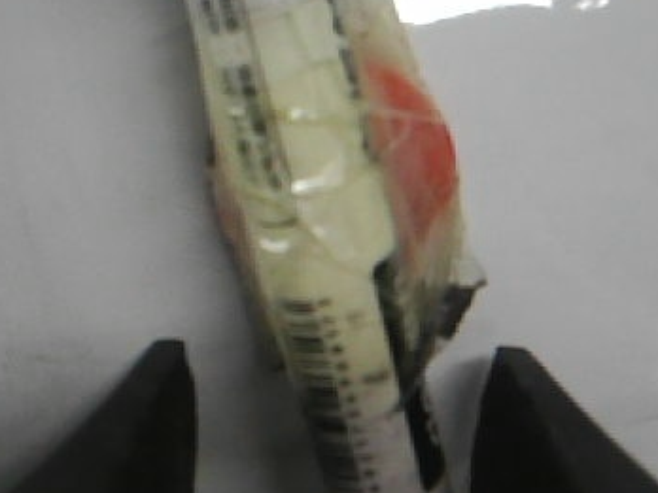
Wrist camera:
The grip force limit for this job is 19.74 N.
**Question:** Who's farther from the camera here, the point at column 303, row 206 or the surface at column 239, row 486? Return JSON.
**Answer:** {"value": "surface at column 239, row 486"}

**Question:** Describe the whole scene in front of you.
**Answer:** A long, narrow item in crinkled clear wrapping runs down the middle of the view, with dark printing, barcode-like stripes and a red patch on it. It's over a plain, pale grey surface with a bright reflection at the top. Two dark, blurry gripper fingers show at the lower left and lower right.

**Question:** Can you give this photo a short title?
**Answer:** Wrapped item between gripper fingers

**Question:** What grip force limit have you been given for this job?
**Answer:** 19.74 N

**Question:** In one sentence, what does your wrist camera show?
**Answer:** It shows a blurry close-up of a long, pale, plastic-wrapped item with dark printing and a red patch, with my two dark gripper fingers on either side of it at the bottom.

